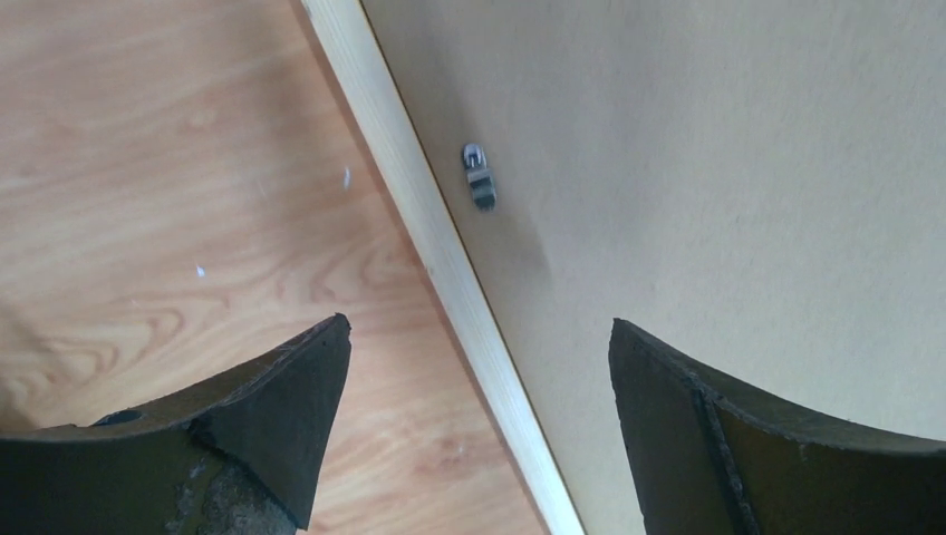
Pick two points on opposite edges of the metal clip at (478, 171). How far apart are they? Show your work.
True size ≈ 2.4 cm
Edge pixels: (471, 142), (488, 211)
Apparent size = √((488 - 471)² + (211 - 142)²) = 71 px
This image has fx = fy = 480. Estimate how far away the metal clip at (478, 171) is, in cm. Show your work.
Distance = focal length × true size / apparent size = 480 × 2.4 / 71 = 16.2 cm
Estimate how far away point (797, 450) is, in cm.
6.2
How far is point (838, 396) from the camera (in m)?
0.232
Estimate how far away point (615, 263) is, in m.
0.187
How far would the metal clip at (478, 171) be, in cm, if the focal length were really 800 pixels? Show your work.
Distance = focal length × true size / apparent size = 800 × 2.4 / 71 = 27.0 cm
